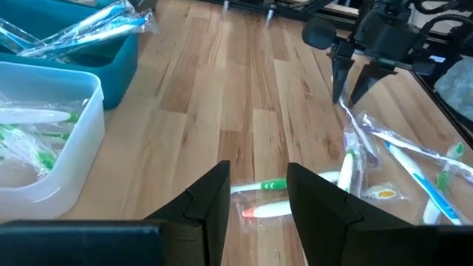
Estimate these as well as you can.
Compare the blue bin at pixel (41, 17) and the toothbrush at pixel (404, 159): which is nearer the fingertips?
The toothbrush — that one's closer.
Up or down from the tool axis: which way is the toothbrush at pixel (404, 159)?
The gripper should go down.
